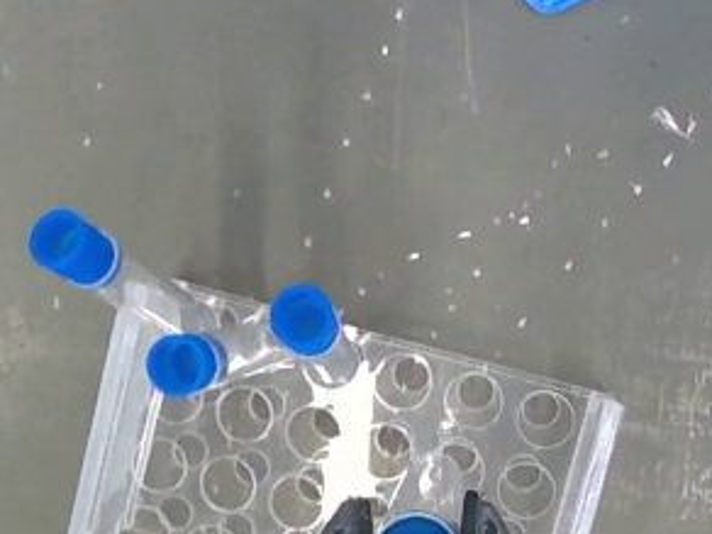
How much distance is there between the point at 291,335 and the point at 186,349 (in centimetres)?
2.4

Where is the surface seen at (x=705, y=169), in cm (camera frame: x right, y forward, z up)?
(9.9, 26.8, 2.8)

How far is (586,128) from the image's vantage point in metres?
0.273

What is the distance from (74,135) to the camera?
296 millimetres

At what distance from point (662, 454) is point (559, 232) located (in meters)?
0.071

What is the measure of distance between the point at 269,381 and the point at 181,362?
0.084 m

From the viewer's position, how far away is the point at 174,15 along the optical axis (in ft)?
0.961

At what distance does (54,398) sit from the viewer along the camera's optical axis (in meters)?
0.293

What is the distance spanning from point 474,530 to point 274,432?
0.164 m

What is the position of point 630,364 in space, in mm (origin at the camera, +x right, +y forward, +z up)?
(79, 268, -28)

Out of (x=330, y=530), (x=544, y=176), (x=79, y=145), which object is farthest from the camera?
(x=79, y=145)

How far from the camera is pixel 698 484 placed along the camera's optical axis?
263 millimetres

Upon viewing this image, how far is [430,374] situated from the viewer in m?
0.275

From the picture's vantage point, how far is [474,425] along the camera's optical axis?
273 millimetres

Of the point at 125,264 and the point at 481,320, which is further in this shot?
the point at 481,320

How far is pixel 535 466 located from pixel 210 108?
0.140m

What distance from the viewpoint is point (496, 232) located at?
276mm

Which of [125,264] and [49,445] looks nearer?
[125,264]

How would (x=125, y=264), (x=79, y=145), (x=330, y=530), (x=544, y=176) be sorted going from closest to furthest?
(x=330, y=530), (x=125, y=264), (x=544, y=176), (x=79, y=145)

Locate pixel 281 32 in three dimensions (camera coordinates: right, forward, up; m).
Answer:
(-0.021, 0.288, 0.066)

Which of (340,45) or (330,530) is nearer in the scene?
(330,530)

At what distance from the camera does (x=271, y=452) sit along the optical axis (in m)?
0.282

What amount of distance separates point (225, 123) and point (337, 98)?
33 mm
